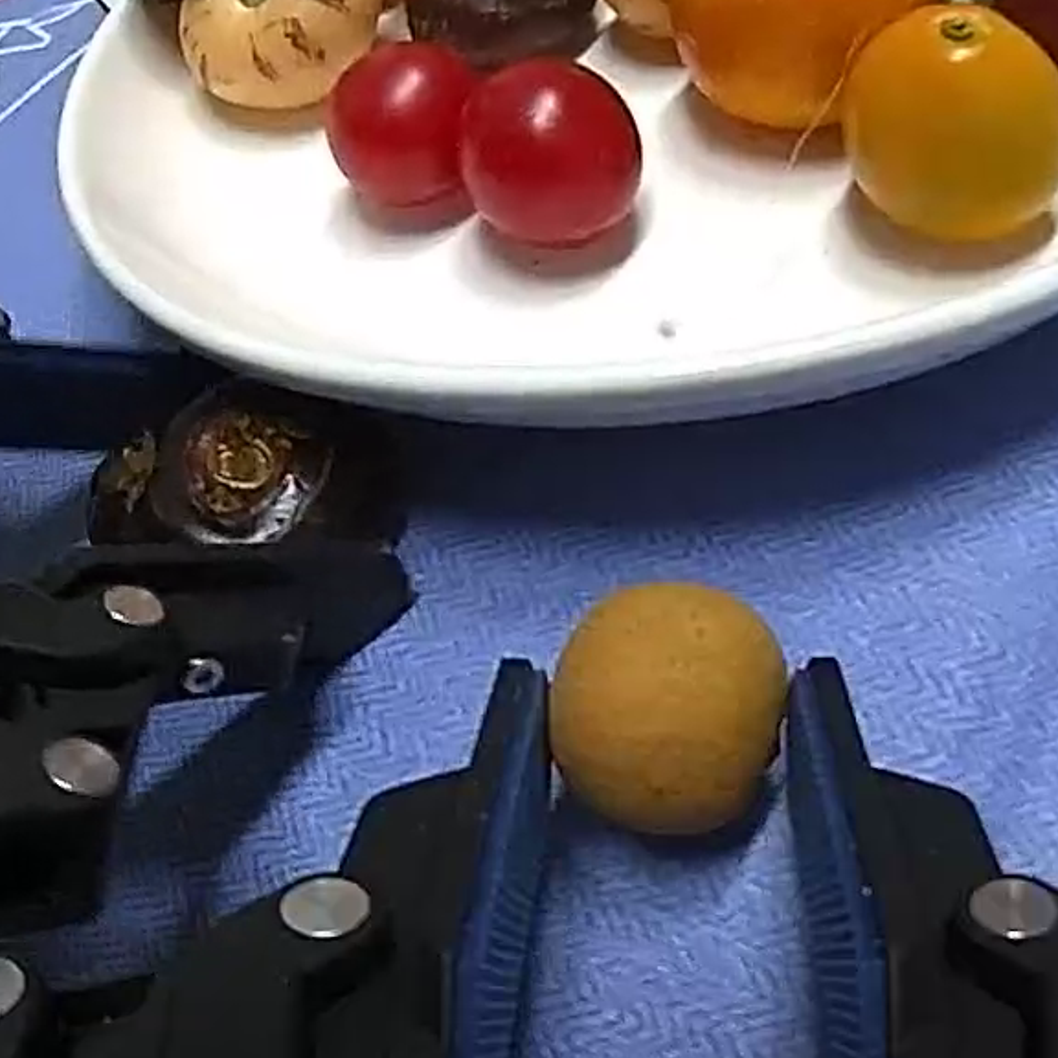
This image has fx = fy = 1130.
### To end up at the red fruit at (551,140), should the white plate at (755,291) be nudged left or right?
left

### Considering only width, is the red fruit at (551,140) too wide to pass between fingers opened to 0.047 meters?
No.

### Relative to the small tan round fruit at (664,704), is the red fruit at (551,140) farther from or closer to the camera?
farther

